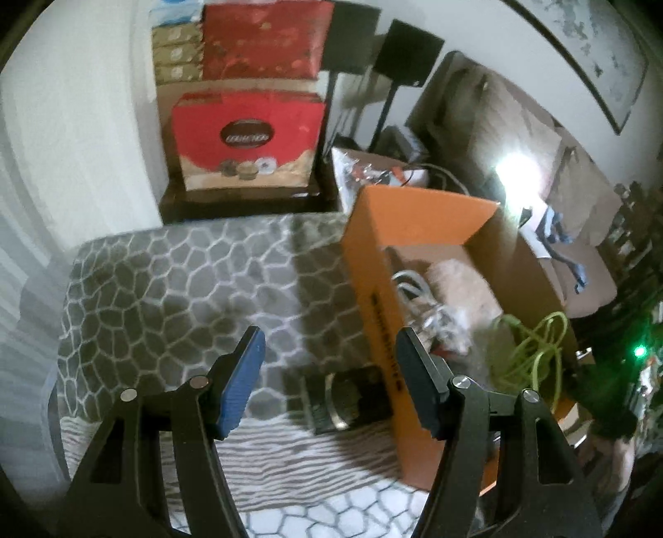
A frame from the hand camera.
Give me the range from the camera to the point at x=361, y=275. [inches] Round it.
10 in
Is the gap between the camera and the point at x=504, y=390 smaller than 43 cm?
yes
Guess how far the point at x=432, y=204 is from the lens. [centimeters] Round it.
29 cm
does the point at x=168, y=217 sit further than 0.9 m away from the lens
no
